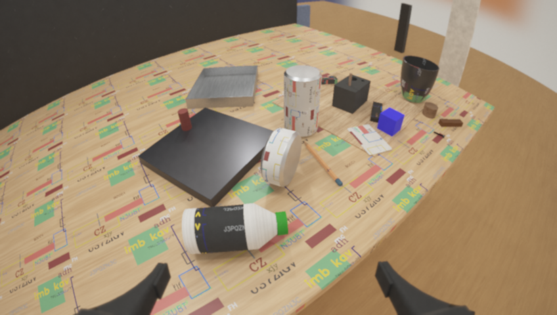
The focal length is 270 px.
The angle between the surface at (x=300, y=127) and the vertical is 0°.
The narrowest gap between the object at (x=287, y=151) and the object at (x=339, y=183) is 37 millimeters.
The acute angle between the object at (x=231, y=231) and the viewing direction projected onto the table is 83°.
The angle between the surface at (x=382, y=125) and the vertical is 0°.
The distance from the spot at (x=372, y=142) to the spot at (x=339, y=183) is 138 millimeters.
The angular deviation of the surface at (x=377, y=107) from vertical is 90°.
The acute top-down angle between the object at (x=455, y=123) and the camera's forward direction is 87°.
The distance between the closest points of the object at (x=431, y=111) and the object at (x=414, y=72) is 24 millimeters.
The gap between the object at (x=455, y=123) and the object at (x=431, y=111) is 19 millimeters.
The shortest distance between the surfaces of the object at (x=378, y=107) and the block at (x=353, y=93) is 20 millimeters.
